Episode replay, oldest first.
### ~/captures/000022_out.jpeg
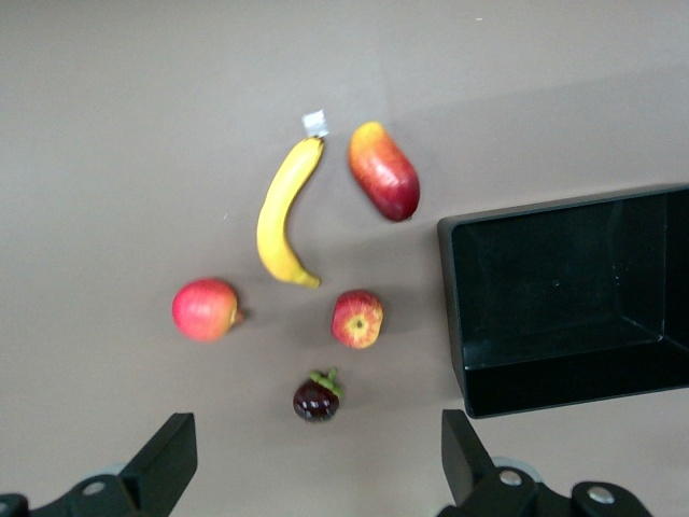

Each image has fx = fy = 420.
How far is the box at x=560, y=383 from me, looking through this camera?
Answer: ~52.8 cm
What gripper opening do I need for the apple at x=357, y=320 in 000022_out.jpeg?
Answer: ~5.9 cm
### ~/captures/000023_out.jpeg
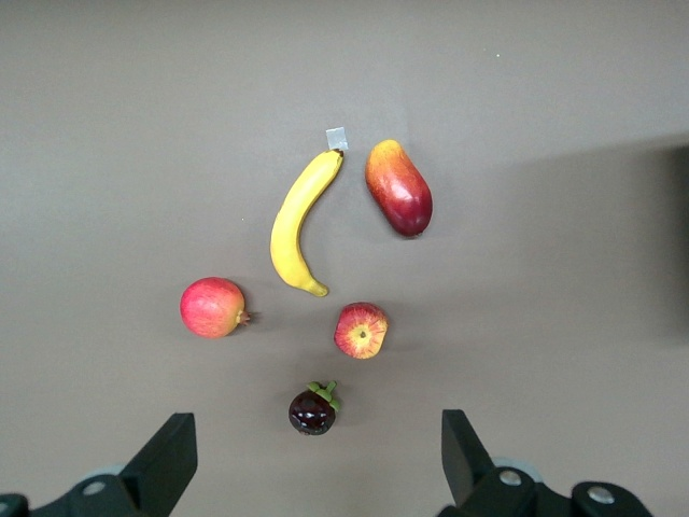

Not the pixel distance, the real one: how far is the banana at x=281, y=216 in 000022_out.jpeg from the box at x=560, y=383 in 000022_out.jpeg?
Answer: ~40.9 cm
